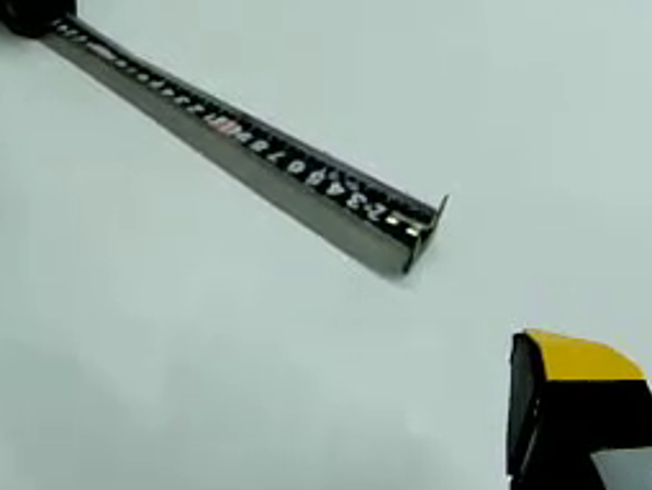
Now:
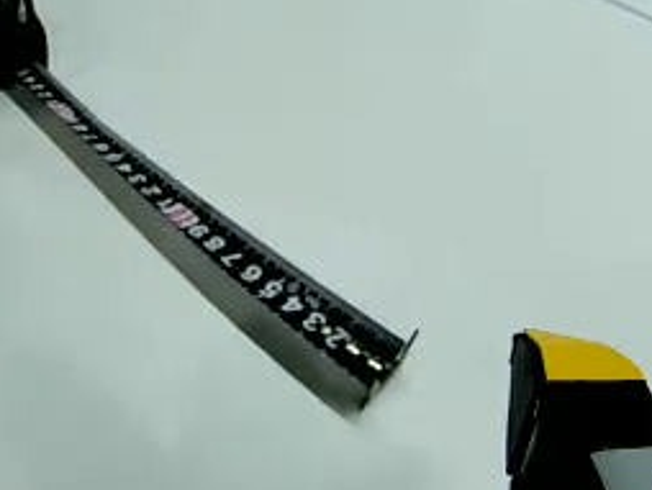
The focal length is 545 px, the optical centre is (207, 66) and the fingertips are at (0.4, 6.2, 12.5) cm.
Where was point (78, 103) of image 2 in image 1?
[113, 44]
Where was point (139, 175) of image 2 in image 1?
[182, 97]
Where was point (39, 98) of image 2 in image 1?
[75, 43]
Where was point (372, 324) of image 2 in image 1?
[406, 199]
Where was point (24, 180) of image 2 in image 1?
[68, 119]
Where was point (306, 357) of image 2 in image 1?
[351, 235]
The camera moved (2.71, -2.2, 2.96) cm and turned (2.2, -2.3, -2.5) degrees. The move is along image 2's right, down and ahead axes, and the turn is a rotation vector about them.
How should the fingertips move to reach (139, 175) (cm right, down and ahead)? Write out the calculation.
Match in image 1: (182, 97)
Lens distortion: small
Without the rotation = (182, 97) rotated by (-2.2, 2.3, 2.5) degrees = (202, 117)
Disparity in x = 202 - 139 = 63 px
Pixels from centre = 202 - 207 = -5 px
Depth = (focal length · move right - pixels from centre · move ahead) / disparity = (545 · 2.71 - (-5) · 2.96) / 63 = (1476.95 - (-14.8)) / 63 = 1491.75 / 63 = 23.7 cm
Right of the camera ≈ -3.0 cm
Down from the camera ≈ 4.9 cm
From the fingertips = (right, down, depth) - fingertips = (-3.0, 4.9, 23.7) - (0.4, 6.2, 12.5) = (-3.4, -1.3, 11.2) cm
Is that point where the fingertips would close? no
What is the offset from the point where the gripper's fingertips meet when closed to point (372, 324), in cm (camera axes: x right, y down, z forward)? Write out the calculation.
Match in image 1: (406, 199)
Lens distortion: too large to triangulate
Depth by eye ≈ 15.7 cm
Right of the camera ≈ 5.3 cm
Down from the camera ≈ 8.4 cm
From the fingertips = (right, down, depth) - fingertips = (5.3, 8.4, 15.7) - (0.4, 6.2, 12.5) = (4.9, 2.2, 3.2) cm
Is that point where the fingertips would close? no
